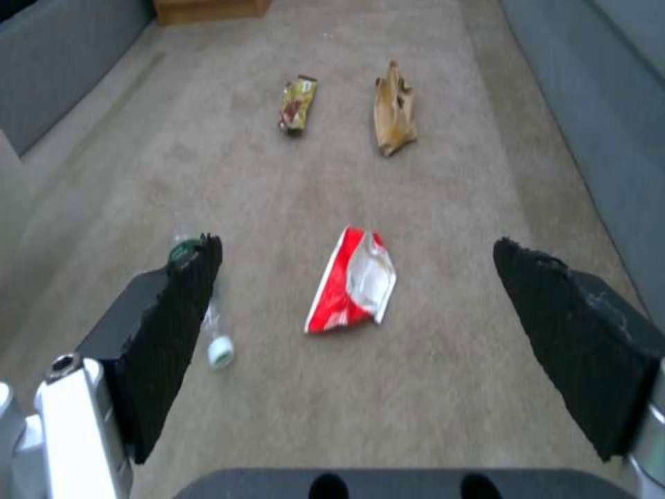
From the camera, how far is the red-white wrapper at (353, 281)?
45.1 cm

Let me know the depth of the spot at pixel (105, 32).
104.5 cm

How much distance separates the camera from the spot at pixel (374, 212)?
58.9 cm

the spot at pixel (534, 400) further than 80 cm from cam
no

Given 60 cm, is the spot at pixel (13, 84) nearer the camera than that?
no

